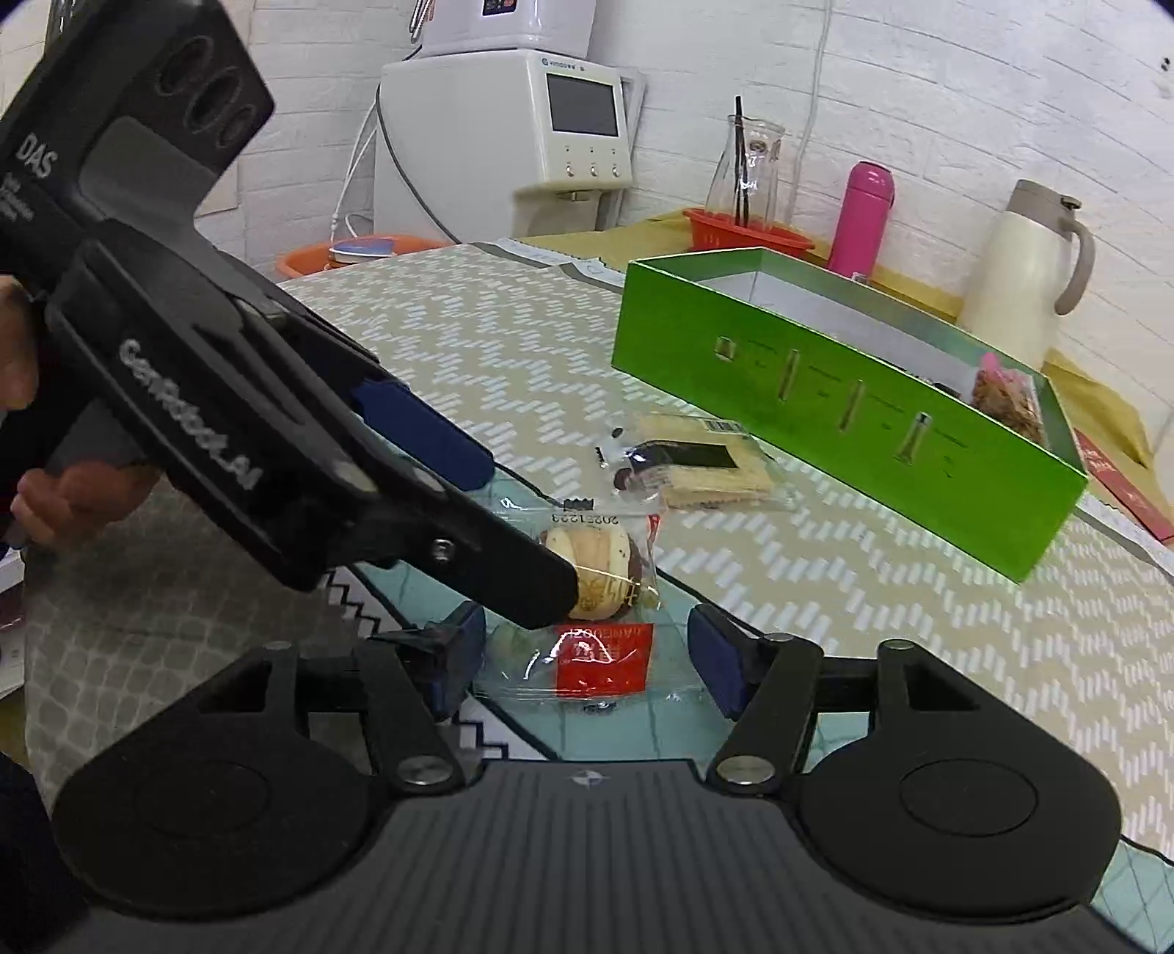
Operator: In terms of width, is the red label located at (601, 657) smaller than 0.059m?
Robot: yes
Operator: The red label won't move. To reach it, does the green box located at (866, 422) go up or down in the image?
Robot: down
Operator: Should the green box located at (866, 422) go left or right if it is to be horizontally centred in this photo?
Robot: left
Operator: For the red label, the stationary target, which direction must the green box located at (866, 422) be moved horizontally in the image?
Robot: left
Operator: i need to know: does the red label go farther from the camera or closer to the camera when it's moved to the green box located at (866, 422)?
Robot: farther
